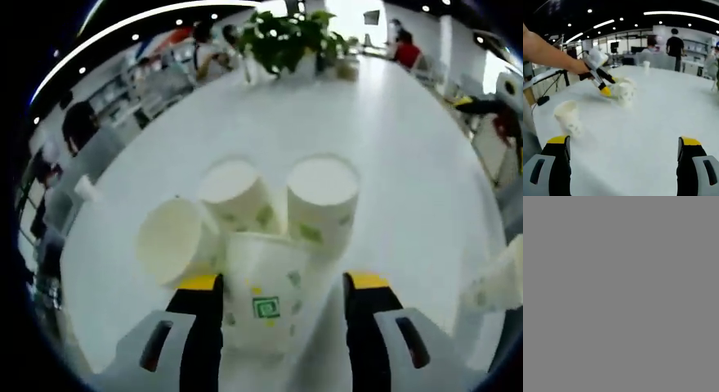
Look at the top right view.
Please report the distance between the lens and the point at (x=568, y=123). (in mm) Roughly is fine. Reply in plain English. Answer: Its depth is about 208 mm.
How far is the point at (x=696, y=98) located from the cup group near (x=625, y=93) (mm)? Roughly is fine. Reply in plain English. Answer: 394 mm
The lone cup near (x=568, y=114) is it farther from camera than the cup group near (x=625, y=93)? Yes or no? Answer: No
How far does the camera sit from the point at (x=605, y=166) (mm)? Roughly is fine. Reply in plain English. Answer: 168 mm.
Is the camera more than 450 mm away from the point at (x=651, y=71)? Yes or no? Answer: Yes
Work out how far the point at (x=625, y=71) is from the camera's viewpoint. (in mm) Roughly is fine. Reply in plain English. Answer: I'd say 929 mm.
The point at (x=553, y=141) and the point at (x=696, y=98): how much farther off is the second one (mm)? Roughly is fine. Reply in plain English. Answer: Estimated 302 mm.
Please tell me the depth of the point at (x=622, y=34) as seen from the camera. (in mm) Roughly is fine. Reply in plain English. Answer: Approximately 5072 mm.
